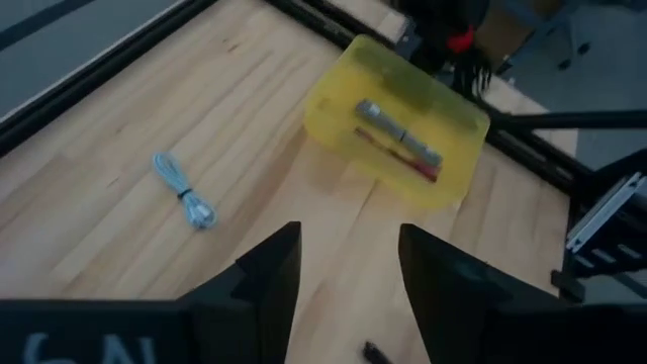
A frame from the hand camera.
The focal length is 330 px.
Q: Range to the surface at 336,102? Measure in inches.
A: 21.2 inches
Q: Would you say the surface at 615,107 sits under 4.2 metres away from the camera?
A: Yes
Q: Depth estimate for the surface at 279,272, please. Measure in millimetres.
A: 71 millimetres
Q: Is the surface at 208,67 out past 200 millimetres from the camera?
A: Yes
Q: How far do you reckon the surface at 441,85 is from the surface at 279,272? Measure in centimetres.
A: 53.7 centimetres
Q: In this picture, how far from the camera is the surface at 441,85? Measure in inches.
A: 21.1 inches
